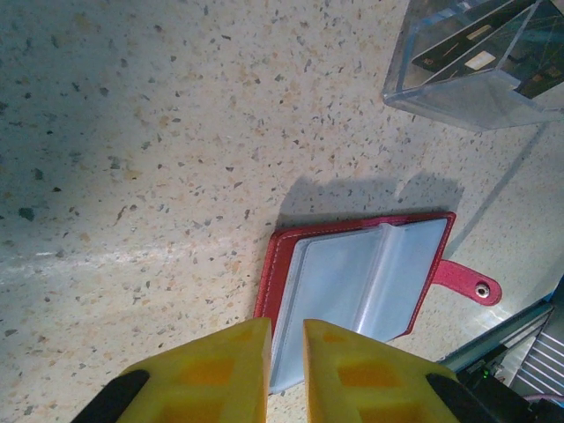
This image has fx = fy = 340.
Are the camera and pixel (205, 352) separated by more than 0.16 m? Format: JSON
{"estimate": false}
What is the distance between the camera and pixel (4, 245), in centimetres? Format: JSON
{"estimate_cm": 9.6}
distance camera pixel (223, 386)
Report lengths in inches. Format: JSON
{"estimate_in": 2.4}
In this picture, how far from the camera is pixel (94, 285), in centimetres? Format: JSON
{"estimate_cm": 11.5}
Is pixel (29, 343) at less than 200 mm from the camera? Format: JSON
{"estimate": true}
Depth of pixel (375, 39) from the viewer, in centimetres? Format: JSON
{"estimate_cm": 14.3}
